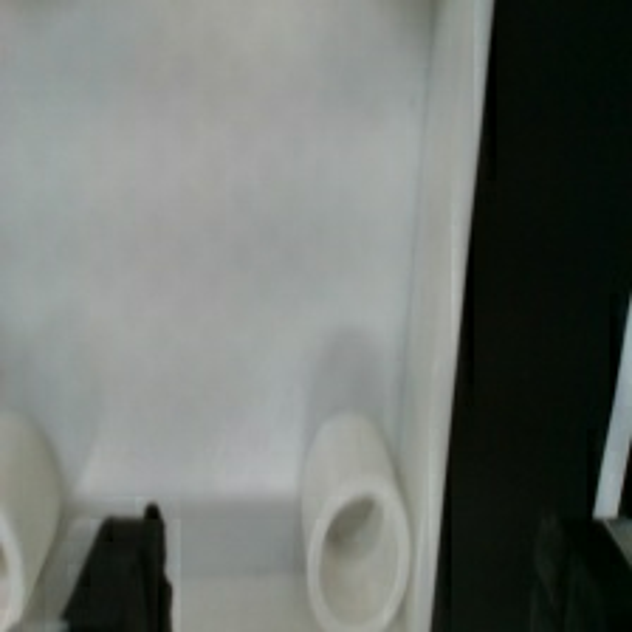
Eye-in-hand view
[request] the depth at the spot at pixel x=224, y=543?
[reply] I'd estimate 15.9 cm.
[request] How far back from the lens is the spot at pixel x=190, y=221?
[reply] The camera is 14.2 cm from the spot at pixel x=190, y=221.
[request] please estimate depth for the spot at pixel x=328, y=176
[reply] Somewhere near 14.4 cm.
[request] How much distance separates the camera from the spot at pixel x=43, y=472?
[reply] 14.0 cm.
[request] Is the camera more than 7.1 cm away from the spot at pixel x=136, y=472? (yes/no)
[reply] Yes
